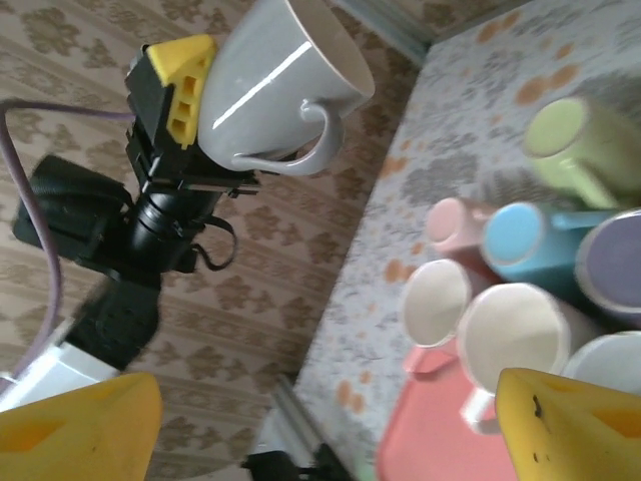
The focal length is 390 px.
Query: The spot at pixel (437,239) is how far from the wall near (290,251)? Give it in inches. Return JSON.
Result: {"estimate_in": 16.4}
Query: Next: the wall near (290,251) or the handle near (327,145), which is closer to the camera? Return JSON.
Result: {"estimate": "handle"}
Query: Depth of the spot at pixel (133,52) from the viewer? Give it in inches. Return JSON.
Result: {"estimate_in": 24.0}
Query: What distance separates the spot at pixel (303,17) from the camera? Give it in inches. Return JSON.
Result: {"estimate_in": 7.6}
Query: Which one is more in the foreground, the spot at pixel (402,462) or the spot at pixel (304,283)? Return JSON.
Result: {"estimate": "spot at pixel (402,462)"}
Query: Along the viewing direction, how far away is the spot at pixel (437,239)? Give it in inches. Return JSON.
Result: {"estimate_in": 15.5}
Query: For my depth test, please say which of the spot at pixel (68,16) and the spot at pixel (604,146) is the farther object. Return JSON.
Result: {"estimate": "spot at pixel (68,16)"}
